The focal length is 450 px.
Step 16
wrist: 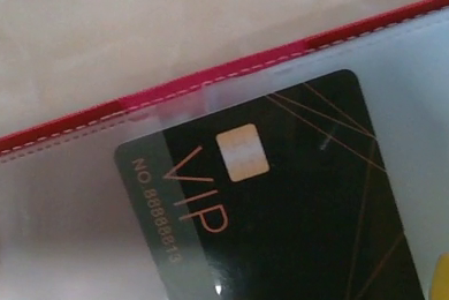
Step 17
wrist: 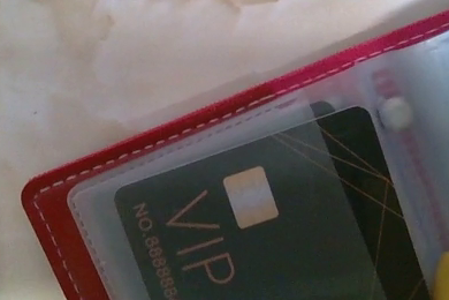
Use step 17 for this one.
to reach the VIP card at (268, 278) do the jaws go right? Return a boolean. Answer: true
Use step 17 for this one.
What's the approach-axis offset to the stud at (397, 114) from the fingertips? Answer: approx. 12 mm
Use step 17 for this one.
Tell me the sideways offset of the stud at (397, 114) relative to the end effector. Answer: right: 38 mm
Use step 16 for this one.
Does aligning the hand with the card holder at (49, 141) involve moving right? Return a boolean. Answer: false
